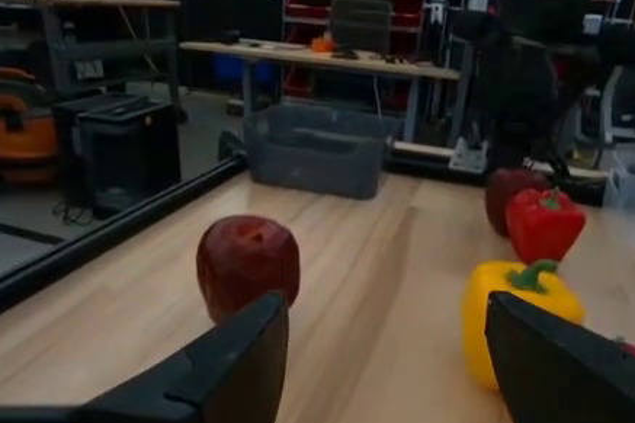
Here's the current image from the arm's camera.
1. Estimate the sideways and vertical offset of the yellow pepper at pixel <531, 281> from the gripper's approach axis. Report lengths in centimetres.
right 10.4 centimetres, then down 7.6 centimetres
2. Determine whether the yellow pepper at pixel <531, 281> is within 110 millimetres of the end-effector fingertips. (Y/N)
N
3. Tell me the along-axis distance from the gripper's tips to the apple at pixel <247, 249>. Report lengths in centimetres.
approximately 18.9 centimetres
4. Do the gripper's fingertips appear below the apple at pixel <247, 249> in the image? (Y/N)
Y
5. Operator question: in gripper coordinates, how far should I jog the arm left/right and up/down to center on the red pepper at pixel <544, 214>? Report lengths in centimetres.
right 16.9 centimetres, then down 7.7 centimetres
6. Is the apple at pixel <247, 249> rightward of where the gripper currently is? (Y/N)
N
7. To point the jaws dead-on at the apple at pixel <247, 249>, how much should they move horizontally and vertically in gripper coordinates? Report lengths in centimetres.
left 7.9 centimetres, then down 5.9 centimetres
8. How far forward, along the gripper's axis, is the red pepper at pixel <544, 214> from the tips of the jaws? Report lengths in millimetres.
approximately 324 millimetres
